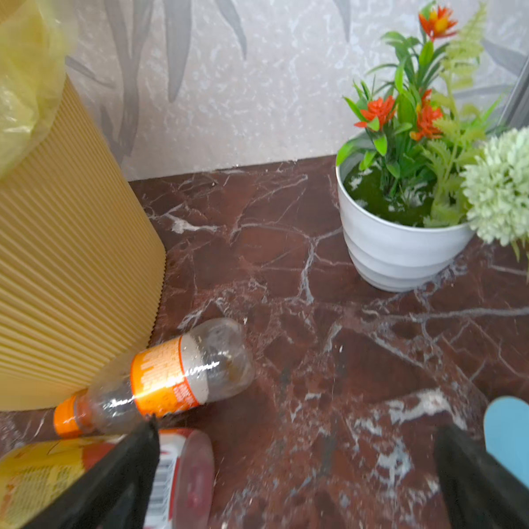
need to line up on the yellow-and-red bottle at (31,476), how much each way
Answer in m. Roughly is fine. 0.17 meters left, then 0.12 meters down
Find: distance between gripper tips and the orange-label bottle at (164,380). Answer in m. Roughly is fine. 0.17 meters
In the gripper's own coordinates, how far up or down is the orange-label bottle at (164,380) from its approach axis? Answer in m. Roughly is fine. 0.09 meters down
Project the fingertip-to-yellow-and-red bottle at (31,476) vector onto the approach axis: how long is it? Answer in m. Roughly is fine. 0.06 meters
